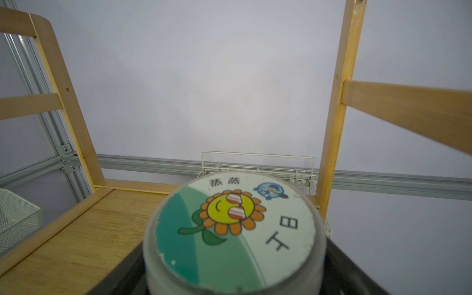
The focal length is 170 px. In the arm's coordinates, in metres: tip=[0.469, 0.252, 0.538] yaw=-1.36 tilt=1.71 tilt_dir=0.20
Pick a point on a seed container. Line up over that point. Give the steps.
Seed container: at (235, 225)
Going straight down, the gripper lands: below the image
Gap right in the image ≈ 0.002 m
Gap up in the image ≈ -0.018 m (measured parallel to the ground, though from here the point appears above the landing spot)
Image right, in the arm's axes = (cos(yaw), sin(yaw)) = (cos(-1.36), sin(-1.36)) = (0.209, -0.978)
Image up, in the arm's axes = (-sin(yaw), cos(yaw)) = (0.978, 0.209)
Move = gap right × image right + gap up × image up = 0.002 × (0.209, -0.978) + (-0.018) × (0.978, 0.209) = (-0.017, -0.006) m
New position = tip + move = (0.469, 0.252) + (-0.017, -0.006) = (0.452, 0.246) m
Distance to move = √((-0.017)² + (-0.006)²) = 0.018 m
Lined up before the move (within 0.02 m)? 0.018 < 0.02, so yes
